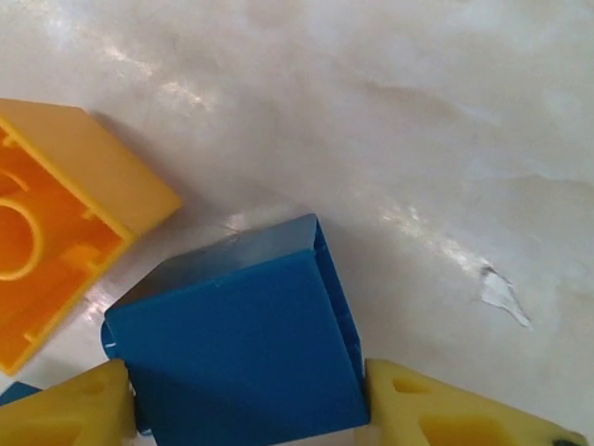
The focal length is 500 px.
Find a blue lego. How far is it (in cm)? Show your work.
Location: (236, 342)
Edge pixels: (130, 376), (350, 316)
Size in the image = sqrt((350 - 130)**2 + (376 - 316)**2) = 228 px
Physical size ~ 4.1 cm
Distance from the camera = focal length * physical size / size in the image = 500 * 4.1 / 228 = 9.0 cm
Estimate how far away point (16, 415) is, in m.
0.071
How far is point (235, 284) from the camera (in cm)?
8.1
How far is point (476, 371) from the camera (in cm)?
11.5
